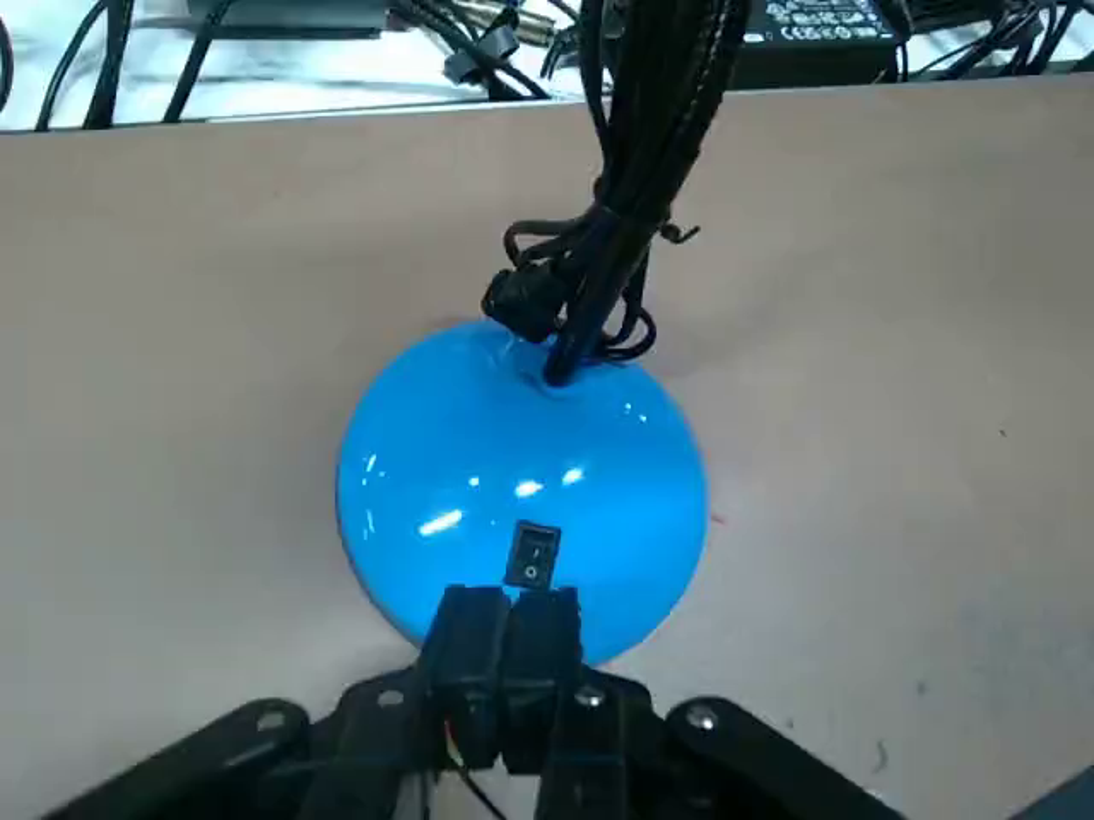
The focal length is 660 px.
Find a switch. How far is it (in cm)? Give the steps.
Position in the image: (535, 557)
Edge pixels: (509, 552), (554, 561)
Size in the image = √((554 - 509)² + (561 - 552)²) = 46 px
Actual size ≈ 1.5 cm
Depth = focal length × actual size / size in the image = 660 × 1.5 / 46 = 21.5 cm
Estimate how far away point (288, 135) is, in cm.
30.1
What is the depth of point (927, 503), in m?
0.295
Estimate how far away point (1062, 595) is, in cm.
29.1
